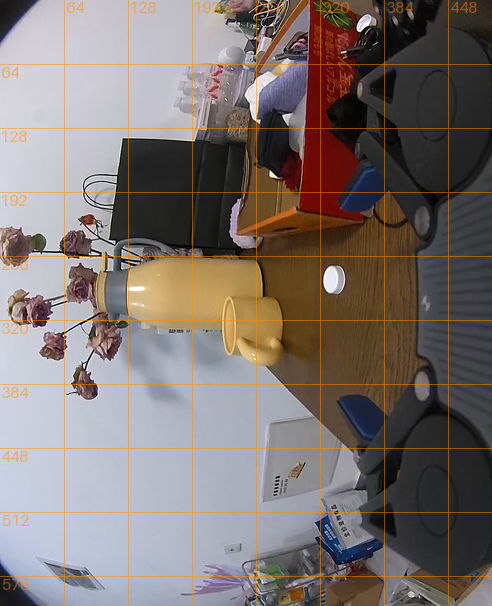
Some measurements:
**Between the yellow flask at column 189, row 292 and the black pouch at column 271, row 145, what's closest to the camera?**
The black pouch is closer to the camera.

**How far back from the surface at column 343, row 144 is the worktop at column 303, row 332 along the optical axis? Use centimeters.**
My estimate is 14.2 centimetres.

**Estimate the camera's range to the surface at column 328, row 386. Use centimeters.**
Depth: 31.1 centimetres.

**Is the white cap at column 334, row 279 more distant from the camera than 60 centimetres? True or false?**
False

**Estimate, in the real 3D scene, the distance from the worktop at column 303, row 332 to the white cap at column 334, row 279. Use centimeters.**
The distance is about 10.8 centimetres.

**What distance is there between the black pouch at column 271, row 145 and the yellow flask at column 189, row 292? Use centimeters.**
That's roughly 28.7 centimetres.

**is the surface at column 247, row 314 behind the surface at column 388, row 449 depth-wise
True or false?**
True

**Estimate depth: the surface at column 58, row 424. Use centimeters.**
Approximately 65.0 centimetres.

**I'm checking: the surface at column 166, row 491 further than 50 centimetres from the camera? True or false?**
True

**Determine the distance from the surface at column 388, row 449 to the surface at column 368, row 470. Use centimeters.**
It comes to 1.6 centimetres.

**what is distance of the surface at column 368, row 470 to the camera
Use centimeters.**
Approximately 7.8 centimetres.

